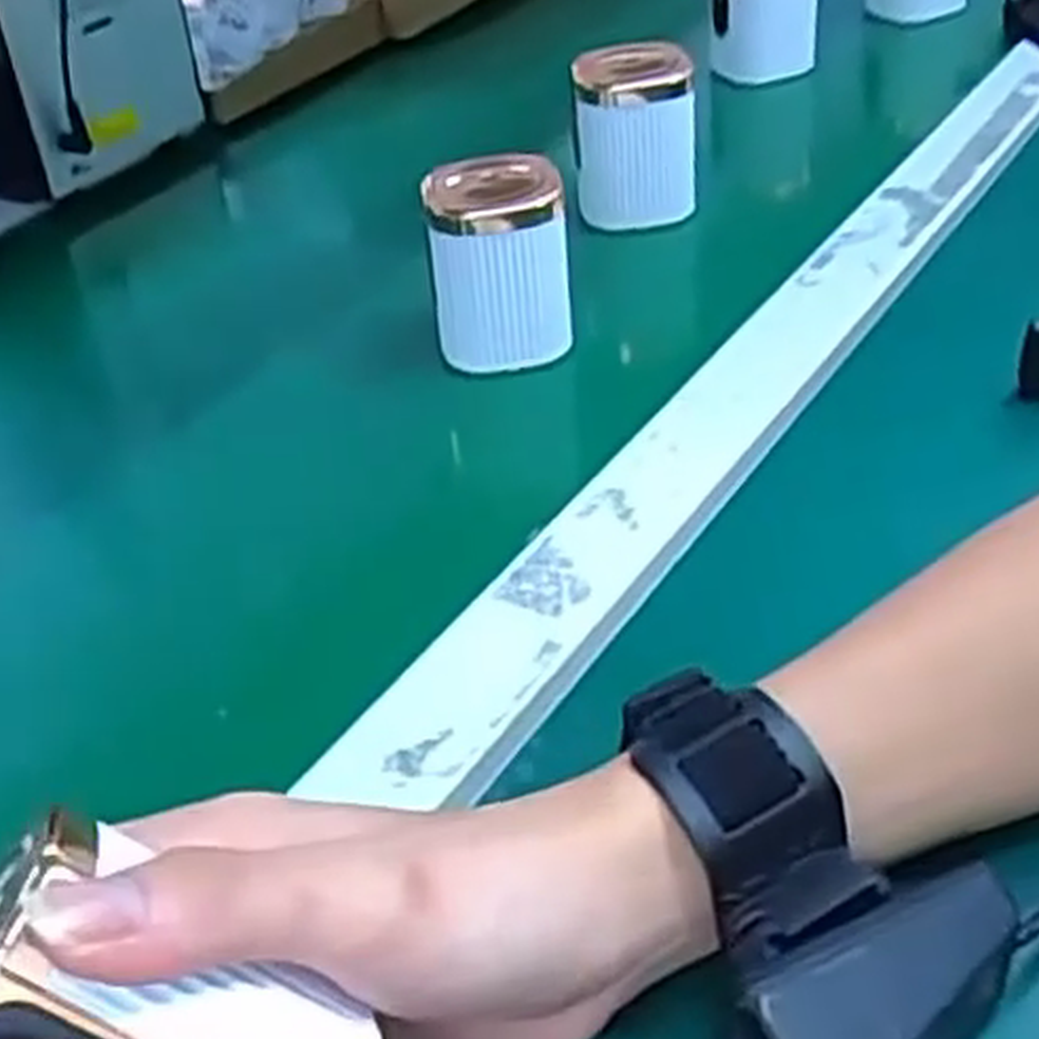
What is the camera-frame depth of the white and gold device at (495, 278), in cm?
54.1
